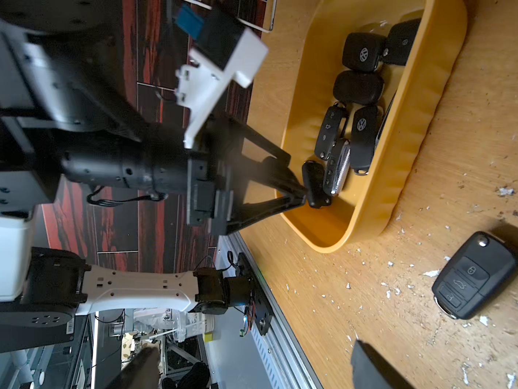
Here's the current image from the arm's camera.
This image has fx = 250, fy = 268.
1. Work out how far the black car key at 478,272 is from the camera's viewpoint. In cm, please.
17.6 centimetres
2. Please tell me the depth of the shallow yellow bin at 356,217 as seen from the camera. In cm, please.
21.5 centimetres
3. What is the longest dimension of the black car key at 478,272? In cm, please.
6.5 centimetres
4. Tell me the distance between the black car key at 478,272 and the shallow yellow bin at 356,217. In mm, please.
89 millimetres
